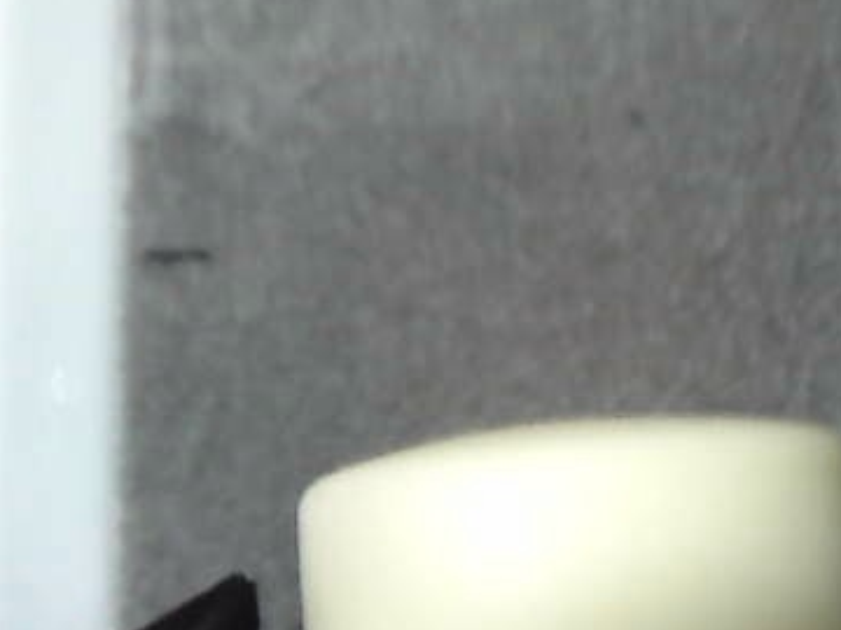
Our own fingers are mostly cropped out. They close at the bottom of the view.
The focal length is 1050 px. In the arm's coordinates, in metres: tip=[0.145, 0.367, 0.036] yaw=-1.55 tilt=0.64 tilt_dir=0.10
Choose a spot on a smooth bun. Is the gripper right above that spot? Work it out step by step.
Smooth bun: at (592, 607)
Going straight down, the gripper lands at: (582, 608)
Offset right in the picture ~ 0.002 m
Offset up in the picture ~ -0.001 m
Picture right, in the arm's axes = (cos(yaw), sin(yaw)) = (cos(-1.55), sin(-1.55)) = (0.021, -1.000)
Picture up, in the arm's axes = (-sin(yaw), cos(yaw)) = (1.000, 0.021)
Move = offset right * picture right + offset up * picture up = 0.002 * (0.021, -1.000) + (-0.001) * (1.000, 0.021) = (-0.001, -0.002) m
Target = tip + move = (0.145, 0.367) + (-0.001, -0.002) = (0.144, 0.365) m
Distance to move = sqrt((-0.001)**2 + (-0.002)**2) = 0.002 m
Lined up (within 0.02 m)? 0.002 < 0.02, so yes
